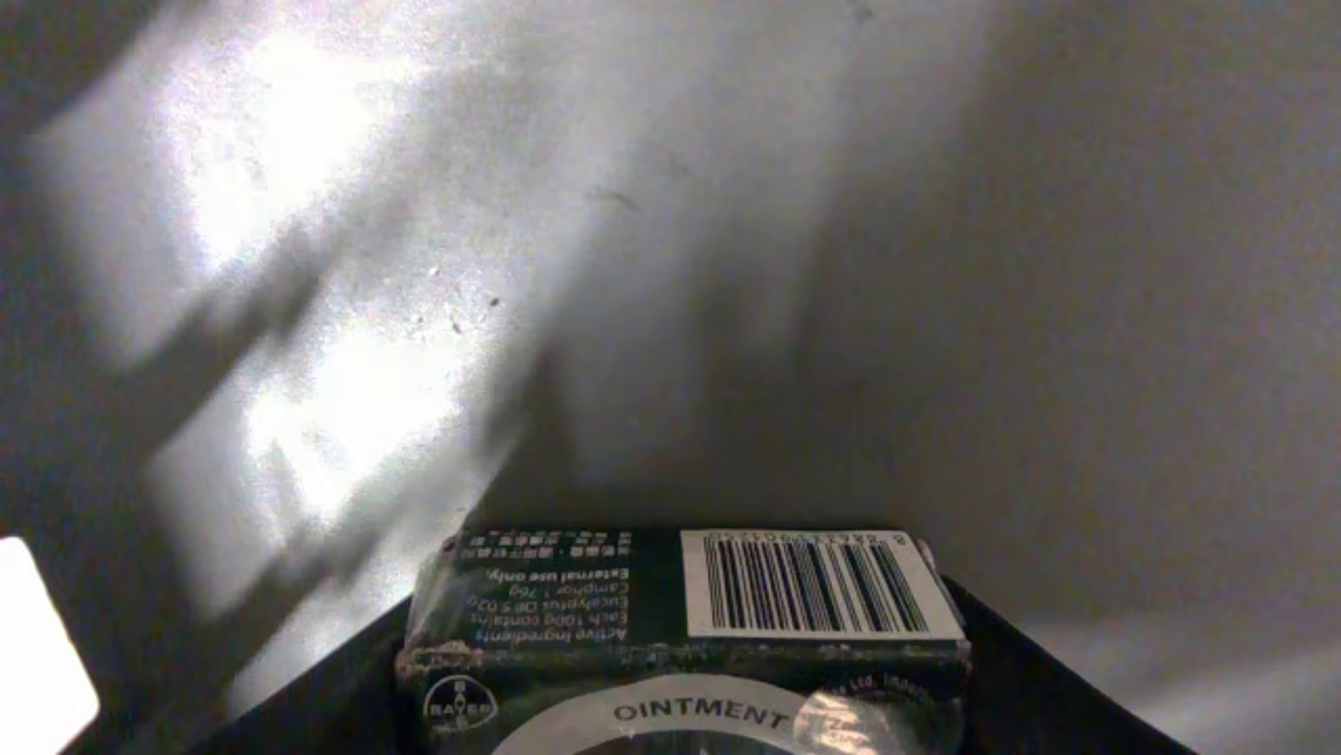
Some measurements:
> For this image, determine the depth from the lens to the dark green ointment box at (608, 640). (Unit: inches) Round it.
3 in.
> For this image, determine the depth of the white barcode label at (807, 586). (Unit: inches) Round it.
3 in.
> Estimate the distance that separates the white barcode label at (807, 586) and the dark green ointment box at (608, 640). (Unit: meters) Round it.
0.02 m.
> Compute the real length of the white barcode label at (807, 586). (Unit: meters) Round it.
0.03 m.
